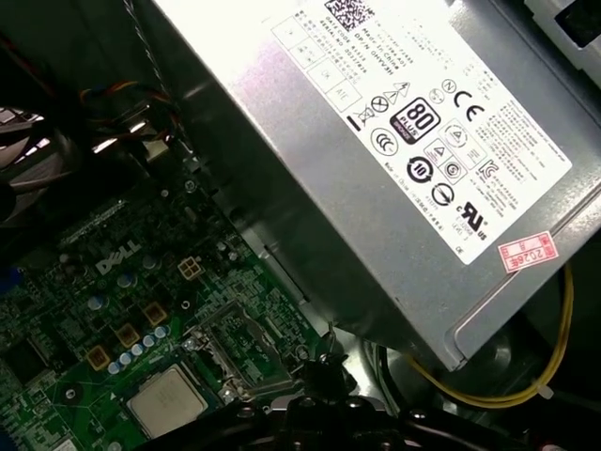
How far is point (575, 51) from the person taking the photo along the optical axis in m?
0.10

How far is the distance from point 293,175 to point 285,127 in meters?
0.01

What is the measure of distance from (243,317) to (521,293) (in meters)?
0.16

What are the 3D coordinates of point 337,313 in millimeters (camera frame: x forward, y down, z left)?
(171, 38, -17)

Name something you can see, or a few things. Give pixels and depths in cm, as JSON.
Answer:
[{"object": "power supply", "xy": [393, 140], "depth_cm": 9.3}, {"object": "motherboard", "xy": [113, 310], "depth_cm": 21.0}]

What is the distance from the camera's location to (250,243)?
0.23 m

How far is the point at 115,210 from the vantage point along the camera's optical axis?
220 millimetres

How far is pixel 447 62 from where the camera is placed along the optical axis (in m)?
0.10

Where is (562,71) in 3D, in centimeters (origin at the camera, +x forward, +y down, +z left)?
(10.2, -4.4, -7.3)

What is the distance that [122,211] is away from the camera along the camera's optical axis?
220 millimetres

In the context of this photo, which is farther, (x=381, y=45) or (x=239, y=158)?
(x=239, y=158)

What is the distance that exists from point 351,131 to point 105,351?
0.18 meters

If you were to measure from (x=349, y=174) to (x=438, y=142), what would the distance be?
0.03 meters

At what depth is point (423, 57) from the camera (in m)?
0.10

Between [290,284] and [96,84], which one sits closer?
[96,84]

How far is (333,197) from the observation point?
89 mm

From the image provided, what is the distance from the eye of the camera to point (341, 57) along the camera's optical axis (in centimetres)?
9.5

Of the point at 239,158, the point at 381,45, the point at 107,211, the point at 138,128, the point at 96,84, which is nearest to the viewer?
the point at 381,45
